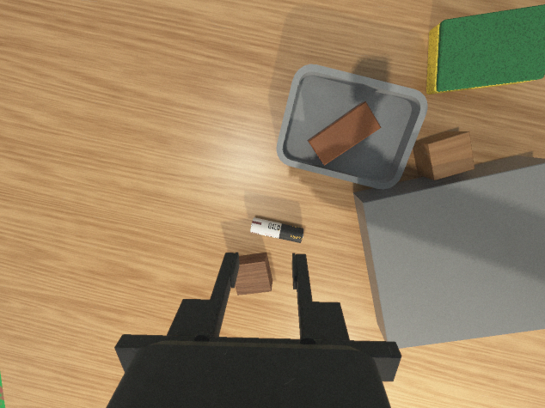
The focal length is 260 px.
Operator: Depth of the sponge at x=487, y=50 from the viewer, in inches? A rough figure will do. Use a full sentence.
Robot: The distance between the lens and the sponge at x=487, y=50 is 10 inches.
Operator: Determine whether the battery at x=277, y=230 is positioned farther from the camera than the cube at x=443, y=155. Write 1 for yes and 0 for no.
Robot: 1
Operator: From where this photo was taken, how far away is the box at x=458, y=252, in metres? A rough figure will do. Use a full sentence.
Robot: The box at x=458, y=252 has a depth from the camera of 0.30 metres.
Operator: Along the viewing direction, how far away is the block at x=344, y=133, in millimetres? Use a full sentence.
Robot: In camera coordinates, the block at x=344, y=133 has a depth of 289 millimetres.
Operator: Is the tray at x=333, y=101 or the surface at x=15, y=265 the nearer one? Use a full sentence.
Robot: In this photo, of the tray at x=333, y=101 and the surface at x=15, y=265, the one closer to the camera is the tray at x=333, y=101.
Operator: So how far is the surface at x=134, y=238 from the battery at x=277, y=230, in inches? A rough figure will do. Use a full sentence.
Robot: Taking depth into account, the surface at x=134, y=238 and the battery at x=277, y=230 are 9 inches apart.
